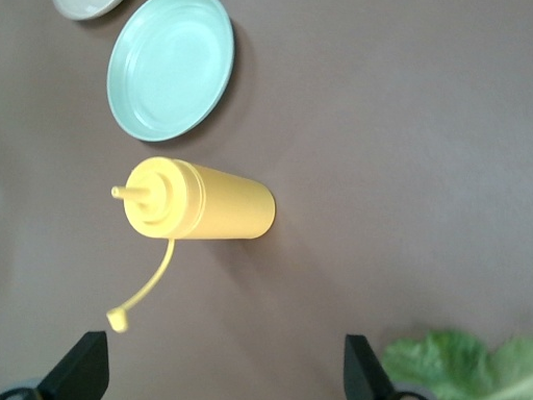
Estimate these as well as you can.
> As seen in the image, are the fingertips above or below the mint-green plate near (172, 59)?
below
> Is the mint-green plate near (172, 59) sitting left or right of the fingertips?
left
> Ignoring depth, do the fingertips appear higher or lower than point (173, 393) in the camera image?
higher
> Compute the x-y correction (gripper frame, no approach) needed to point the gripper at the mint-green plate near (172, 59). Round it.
left by 0.10 m, up by 0.20 m
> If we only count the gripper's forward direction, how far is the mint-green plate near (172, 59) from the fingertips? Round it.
0.39 m
